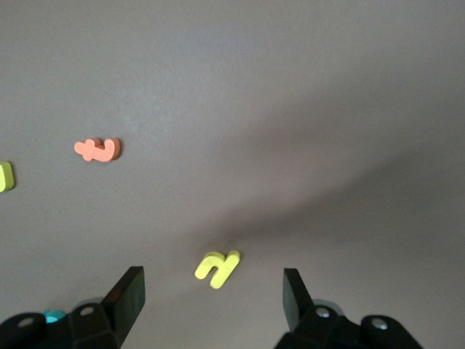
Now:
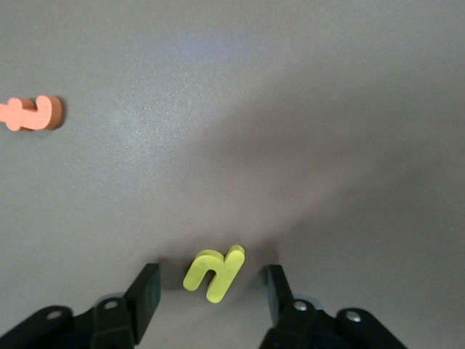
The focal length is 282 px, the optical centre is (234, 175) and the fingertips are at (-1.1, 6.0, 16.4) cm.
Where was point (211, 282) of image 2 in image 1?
[215, 274]
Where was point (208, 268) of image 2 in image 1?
[213, 265]
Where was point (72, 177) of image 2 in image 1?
[123, 192]
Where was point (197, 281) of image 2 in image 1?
[205, 272]
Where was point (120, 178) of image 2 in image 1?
[155, 188]
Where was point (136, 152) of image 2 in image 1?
[170, 167]
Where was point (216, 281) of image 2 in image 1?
[218, 273]
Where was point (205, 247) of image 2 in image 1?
[212, 249]
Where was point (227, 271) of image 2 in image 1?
[226, 268]
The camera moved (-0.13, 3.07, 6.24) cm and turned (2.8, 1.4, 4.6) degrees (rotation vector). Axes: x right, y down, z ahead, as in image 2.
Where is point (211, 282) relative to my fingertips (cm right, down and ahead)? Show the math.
Same point in image 1: (215, 274)
Lens distortion: small
With the camera's turn undone = (215, 274) rotated by (-2.8, -1.4, -4.6) degrees = (216, 291)
Disparity in y = 291 − 282 = 9 px, too small to triangulate
Depth by eye ≈ 15.1 cm
Right of the camera = (x − centre x) × depth / focal length = (211 − 234) × 15.1 / 282 = -1.2 cm
Down from the camera = (y − centre y) × depth / focal length = (282 − 175) × 15.1 / 282 = 5.7 cm
Offset = (right, down, depth) − fingertips = (-1.2, 5.7, 15.1) − (-1.1, 6.0, 16.4) = (-0.1, -0.3, -1.3) cm
Between the fingers? yes
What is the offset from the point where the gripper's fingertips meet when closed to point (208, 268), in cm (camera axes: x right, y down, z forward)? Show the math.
Same point in image 1: (213, 265)
Lens distortion: small
With the camera's turn undone = (213, 265) rotated by (-2.8, -1.4, -4.6) degrees = (214, 282)
Disparity in y = 282 − 268 = 14 px
Pixels from centre = 282 − 175 = 107 px
Depth = (focal length × move down − pixels from centre × move ahead) / disparity = (282 × 3.07 − 107 × 6.24) / 14 = (865.74 − 667.68) / 14 = 198.06 / 14 = 14.1 cm
Right of the camera = (x − centre x) × depth / focal length = (208 − 234) × 14.1 / 282 = -1.3 cm
Down from the camera = (y − centre y) × depth / focal length = (268 − 175) × 14.1 / 282 = 4.6 cm
Offset = (right, down, depth) − fingertips = (-1.3, 4.6, 14.1) − (-1.1, 6.0, 16.4) = (-0.2, -1.4, -2.3) cm
Between the fingers? maybe
